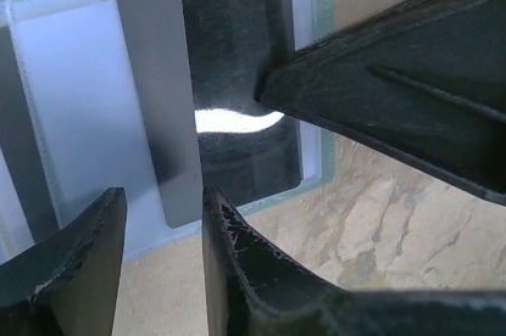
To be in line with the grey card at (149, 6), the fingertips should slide 0.4 cm to the left.
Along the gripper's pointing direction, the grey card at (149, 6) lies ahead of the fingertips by 5.0 cm.
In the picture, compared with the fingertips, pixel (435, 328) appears lower.
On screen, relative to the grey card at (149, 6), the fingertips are lower.
